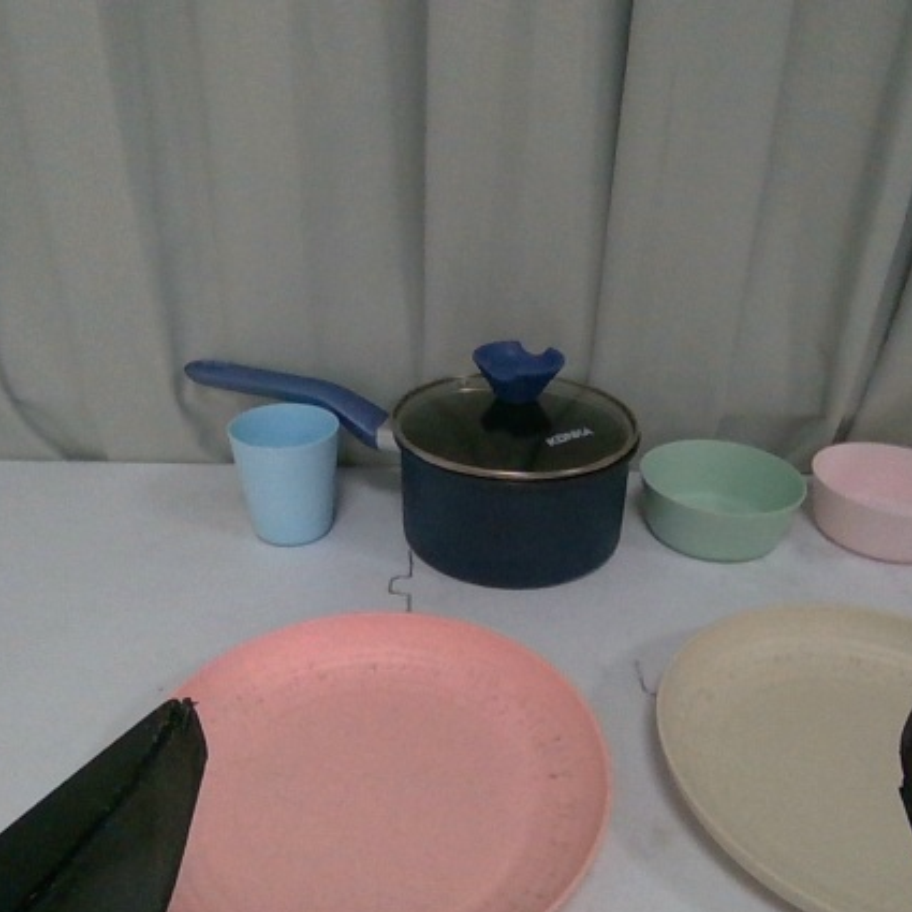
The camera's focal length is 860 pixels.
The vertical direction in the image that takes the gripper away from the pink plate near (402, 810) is up.
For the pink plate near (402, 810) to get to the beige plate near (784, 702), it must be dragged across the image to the right.
